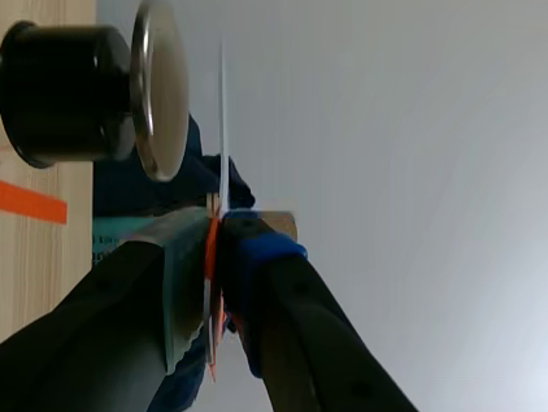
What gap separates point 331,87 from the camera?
3.311 feet

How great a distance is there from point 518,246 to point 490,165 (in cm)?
24.6

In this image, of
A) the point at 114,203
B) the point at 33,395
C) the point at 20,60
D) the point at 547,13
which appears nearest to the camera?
the point at 33,395

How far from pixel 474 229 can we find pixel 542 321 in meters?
0.396

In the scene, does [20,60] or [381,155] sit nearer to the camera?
[20,60]

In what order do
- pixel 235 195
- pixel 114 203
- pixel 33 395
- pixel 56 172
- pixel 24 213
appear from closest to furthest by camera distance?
pixel 33 395
pixel 24 213
pixel 56 172
pixel 114 203
pixel 235 195

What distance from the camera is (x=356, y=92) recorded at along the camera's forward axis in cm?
101.6

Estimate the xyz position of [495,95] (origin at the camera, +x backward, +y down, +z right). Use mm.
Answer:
(-1019, -220, 441)

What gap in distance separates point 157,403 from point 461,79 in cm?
80.8

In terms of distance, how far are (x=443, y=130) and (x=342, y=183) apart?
237 millimetres

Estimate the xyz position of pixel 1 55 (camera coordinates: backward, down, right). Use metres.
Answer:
(-0.123, -0.037, -0.067)

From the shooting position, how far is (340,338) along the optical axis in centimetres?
7.4

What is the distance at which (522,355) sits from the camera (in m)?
1.433

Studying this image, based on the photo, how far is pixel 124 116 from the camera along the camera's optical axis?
133 mm

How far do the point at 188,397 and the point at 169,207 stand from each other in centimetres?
25.7

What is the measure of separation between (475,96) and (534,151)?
7.48 inches

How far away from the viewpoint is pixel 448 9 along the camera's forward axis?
938 millimetres

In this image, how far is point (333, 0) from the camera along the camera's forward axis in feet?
3.048

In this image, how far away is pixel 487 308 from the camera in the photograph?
1328 mm

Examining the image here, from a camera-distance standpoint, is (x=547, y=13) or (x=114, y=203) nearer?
(x=114, y=203)

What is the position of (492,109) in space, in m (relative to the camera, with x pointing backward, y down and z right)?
(-1.034, -0.194, 0.442)

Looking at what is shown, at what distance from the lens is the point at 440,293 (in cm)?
129.6

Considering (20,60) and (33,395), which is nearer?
(33,395)
